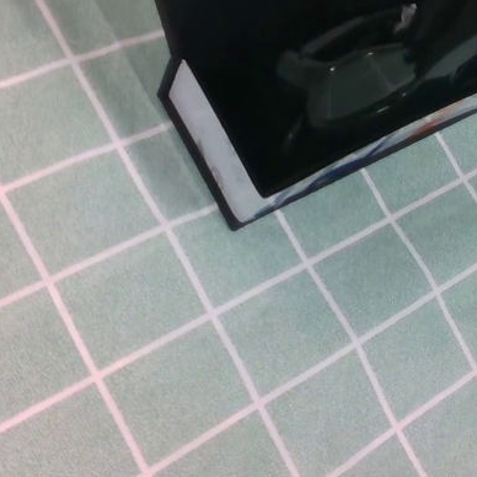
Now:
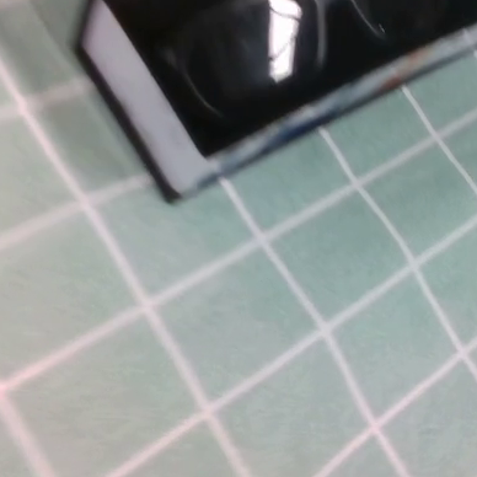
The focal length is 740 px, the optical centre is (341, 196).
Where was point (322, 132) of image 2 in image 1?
[363, 171]
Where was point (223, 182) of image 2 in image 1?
[277, 213]
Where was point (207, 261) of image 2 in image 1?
[261, 279]
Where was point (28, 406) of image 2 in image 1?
[115, 390]
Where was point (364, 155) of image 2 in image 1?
[398, 193]
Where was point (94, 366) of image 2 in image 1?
[167, 362]
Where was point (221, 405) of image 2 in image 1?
[270, 399]
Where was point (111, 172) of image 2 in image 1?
[187, 202]
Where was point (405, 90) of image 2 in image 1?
[437, 136]
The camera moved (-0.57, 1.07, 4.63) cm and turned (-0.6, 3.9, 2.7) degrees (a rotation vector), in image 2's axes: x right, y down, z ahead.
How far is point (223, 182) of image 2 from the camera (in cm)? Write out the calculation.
In image 1: (277, 213)
Lens distortion: small
Without the rotation = (277, 213) rotated by (0.6, -3.9, -2.7) degrees = (227, 210)
Shift in y = 210 - 182 = 28 px
Pixels from centre = 210 - 196 = 14 px
Depth = (focal length * move down - pixels from centre * move ahead) / shift = (740 * 1.07 - 14 * 4.63) / 28 = (791.8 - 64.82) / 28 = 726.98 / 28 = 26.0 cm
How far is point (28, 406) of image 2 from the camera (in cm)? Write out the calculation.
In image 1: (115, 390)
Lens distortion: small
Without the rotation = (115, 390) rotated by (0.6, -3.9, -2.7) degrees = (69, 398)
Shift in x = 69 - 28 = 41 px
Pixels from centre = 69 - 341 = -272 px
Depth = (focal length * move right - pixels from centre * move ahead) / shift = (740 * (-0.57) - (-272) * 4.63) / 41 = (-421.8 - (-1259.36)) / 41 = 837.56 / 41 = 20.4 cm
